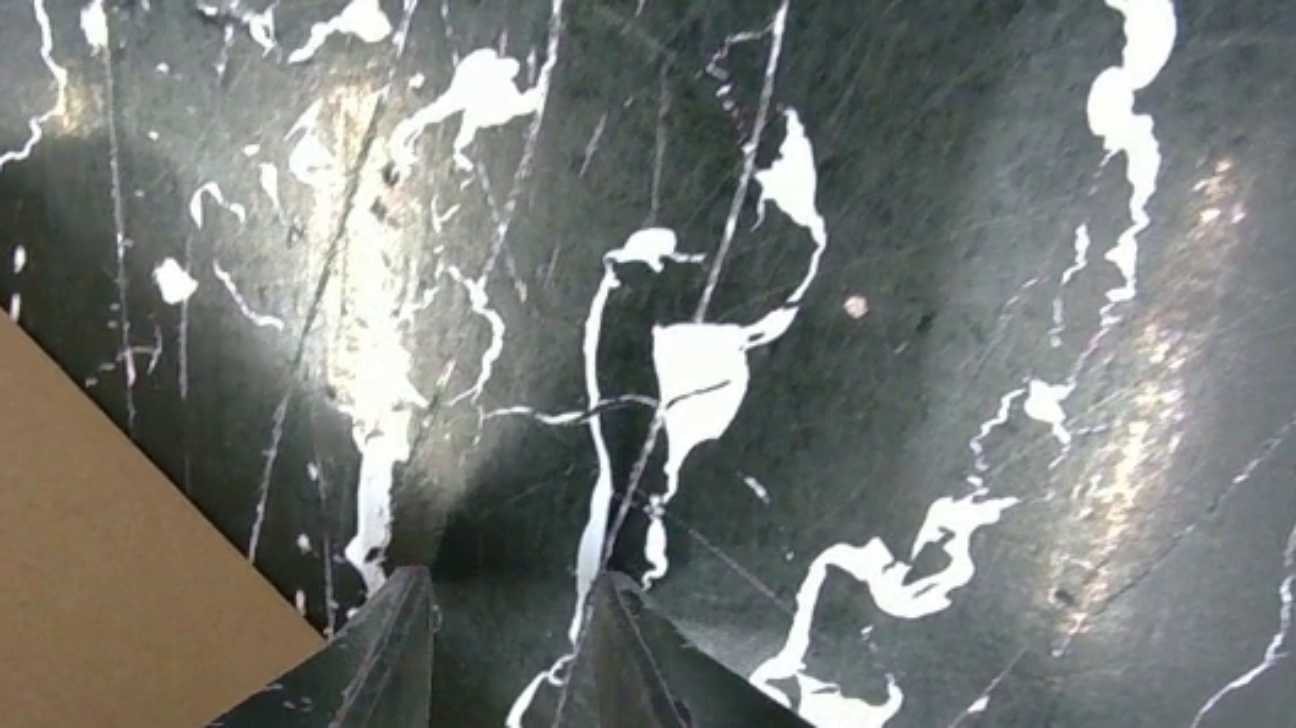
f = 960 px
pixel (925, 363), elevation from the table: 0.000 m
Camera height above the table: 0.131 m
